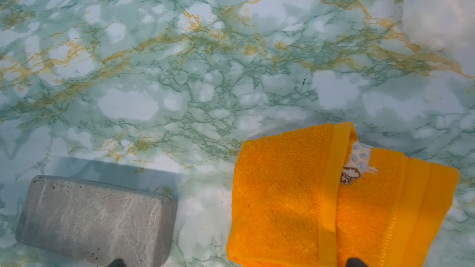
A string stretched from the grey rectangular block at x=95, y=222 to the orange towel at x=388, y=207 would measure 25.6 centimetres.
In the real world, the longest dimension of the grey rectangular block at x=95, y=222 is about 15.9 centimetres.
